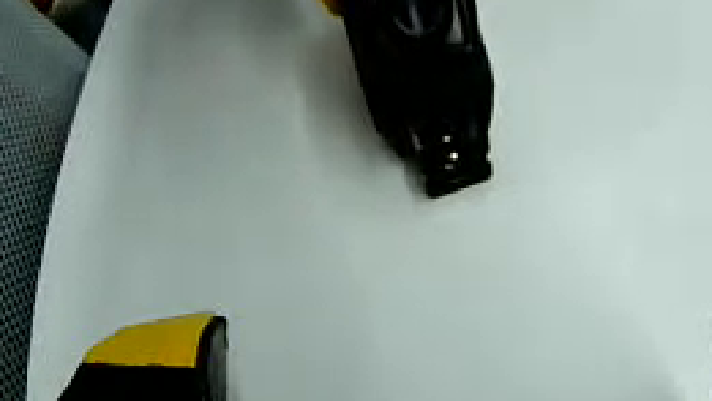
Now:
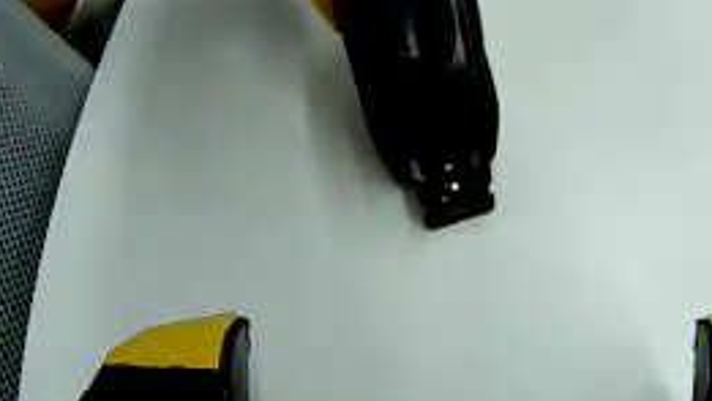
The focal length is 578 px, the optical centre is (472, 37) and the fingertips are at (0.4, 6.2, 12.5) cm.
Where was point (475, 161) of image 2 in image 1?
[473, 132]
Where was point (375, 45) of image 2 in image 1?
[373, 24]
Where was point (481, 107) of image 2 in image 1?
[477, 81]
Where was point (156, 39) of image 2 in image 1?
[150, 24]
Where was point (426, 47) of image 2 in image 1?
[427, 25]
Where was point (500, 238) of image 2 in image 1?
[497, 209]
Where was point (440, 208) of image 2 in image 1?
[442, 177]
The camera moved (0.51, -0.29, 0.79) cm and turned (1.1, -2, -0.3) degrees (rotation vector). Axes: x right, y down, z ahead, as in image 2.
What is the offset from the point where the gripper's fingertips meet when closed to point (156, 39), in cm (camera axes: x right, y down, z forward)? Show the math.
In image 1: (150, 24)
Lens distortion: too large to triangulate
Depth: about 28.9 cm
Right of the camera: about -17.7 cm
Down from the camera: about 0.1 cm
Offset = (right, down, depth) - fingertips = (-17.7, 0.1, 28.9) - (0.4, 6.2, 12.5) = (-18.1, -6.1, 16.4) cm
Would closing now pinch that exact spot? no
